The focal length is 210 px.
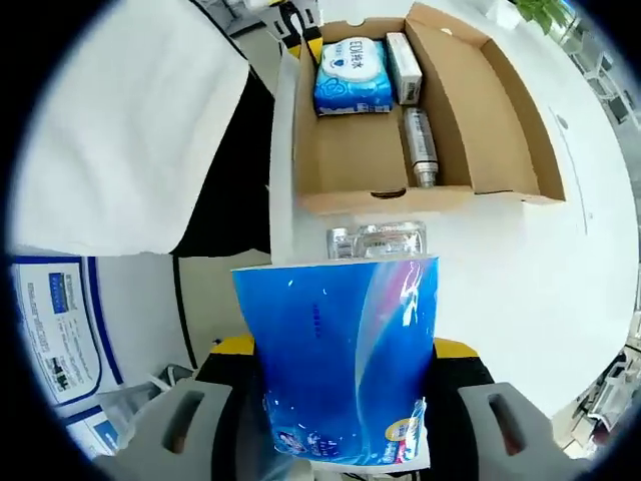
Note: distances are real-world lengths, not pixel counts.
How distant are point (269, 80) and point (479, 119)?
1.570 metres

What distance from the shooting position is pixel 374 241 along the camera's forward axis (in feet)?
0.813

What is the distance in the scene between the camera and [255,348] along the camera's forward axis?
3.22 inches

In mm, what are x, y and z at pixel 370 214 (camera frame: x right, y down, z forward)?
(39, -36, 246)

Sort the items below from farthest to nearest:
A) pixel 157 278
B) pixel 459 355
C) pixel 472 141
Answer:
pixel 157 278, pixel 472 141, pixel 459 355

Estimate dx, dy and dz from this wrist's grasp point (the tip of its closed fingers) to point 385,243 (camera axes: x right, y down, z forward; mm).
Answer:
(46, -58, 118)

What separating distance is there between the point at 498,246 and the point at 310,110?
0.981ft

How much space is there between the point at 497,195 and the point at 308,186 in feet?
0.810

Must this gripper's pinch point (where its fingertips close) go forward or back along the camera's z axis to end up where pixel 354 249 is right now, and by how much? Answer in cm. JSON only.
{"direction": "forward", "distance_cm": 12.4}

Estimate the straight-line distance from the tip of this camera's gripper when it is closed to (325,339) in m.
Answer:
0.056

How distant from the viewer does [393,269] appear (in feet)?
0.256

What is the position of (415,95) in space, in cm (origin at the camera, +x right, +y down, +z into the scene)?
(10.5, -20.1, 21.9)

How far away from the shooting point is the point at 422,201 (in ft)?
0.611

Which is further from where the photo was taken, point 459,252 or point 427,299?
point 459,252

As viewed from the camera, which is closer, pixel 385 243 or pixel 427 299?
pixel 427 299

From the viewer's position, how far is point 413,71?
180 mm

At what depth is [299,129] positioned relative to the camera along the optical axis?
182 mm

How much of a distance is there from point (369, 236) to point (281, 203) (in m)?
0.121

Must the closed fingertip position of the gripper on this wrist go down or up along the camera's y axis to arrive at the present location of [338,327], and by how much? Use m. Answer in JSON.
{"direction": "up", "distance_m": 0.024}

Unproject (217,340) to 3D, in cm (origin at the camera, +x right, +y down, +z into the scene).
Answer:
(-80.5, 64.2, 116.7)

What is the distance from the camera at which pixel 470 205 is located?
229 millimetres

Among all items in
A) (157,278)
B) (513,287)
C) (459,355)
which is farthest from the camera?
(157,278)

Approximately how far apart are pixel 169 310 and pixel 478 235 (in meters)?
1.732

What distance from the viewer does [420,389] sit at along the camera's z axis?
77 millimetres

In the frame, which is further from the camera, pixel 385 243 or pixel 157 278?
pixel 157 278

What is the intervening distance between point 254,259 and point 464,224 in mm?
1100

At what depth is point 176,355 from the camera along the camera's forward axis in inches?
43.58
